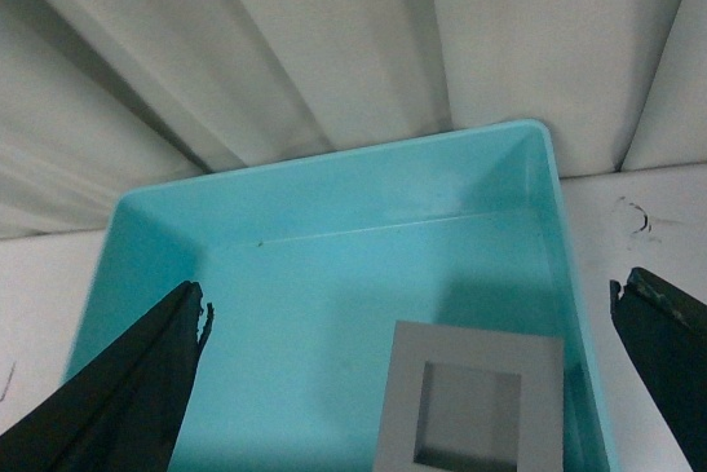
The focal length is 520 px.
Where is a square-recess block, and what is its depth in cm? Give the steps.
Location: (473, 400)
Edges: (385, 398), (562, 398)
Apparent size = 562 − 385 = 177 px
Actual size ≈ 8.9 cm
Depth = focal length × actual size / apparent size = 520 × 8.9 / 177 = 26.1 cm
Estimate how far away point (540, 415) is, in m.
0.247
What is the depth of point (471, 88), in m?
0.288
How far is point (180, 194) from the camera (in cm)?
39.9
